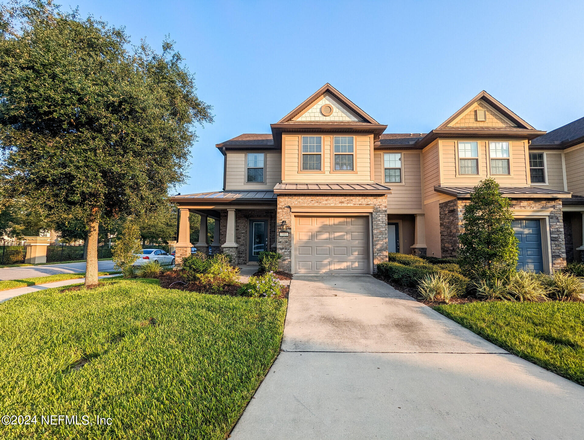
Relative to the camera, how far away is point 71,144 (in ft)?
21.0

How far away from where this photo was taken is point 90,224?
298 inches

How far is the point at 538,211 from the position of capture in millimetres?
10133

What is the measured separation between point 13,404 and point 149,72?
10241mm

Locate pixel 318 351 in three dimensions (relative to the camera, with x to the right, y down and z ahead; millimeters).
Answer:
(391, 1939, 3781)

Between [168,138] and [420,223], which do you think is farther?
[420,223]

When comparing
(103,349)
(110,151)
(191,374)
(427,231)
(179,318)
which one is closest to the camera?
(191,374)

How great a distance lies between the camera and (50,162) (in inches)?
242

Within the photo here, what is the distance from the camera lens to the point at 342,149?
1124 centimetres

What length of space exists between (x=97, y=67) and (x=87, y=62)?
23cm

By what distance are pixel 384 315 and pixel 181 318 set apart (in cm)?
411

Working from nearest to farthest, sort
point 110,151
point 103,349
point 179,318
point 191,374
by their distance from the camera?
1. point 191,374
2. point 103,349
3. point 179,318
4. point 110,151

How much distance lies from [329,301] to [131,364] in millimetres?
4393

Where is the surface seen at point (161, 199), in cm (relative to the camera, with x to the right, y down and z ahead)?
(-423, -67, 834)

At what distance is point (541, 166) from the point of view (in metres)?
12.7

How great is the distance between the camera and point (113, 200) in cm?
766

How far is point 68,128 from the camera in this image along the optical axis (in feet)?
21.5

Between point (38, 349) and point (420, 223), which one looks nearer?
point (38, 349)

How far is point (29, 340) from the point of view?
3994 millimetres

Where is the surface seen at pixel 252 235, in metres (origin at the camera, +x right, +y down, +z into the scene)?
(-2.05, 0.81, 13.49)

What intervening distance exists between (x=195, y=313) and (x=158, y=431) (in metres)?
3.19

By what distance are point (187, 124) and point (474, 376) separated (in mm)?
13283
